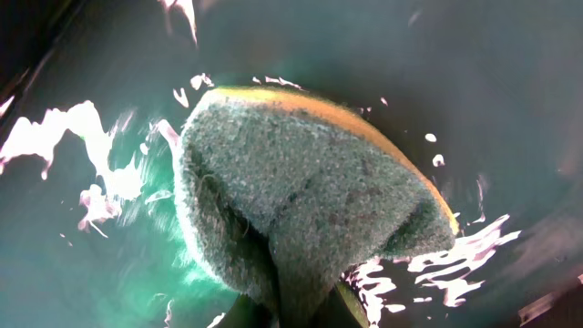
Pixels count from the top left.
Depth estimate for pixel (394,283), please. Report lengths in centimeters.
10.3 centimeters

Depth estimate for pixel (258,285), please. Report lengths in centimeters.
6.8 centimeters

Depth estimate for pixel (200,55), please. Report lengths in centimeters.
7.2 centimeters

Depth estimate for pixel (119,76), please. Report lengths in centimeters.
7.3 centimeters

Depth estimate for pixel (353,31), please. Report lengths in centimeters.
7.1 centimeters

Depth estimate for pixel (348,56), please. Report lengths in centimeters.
7.3 centimeters

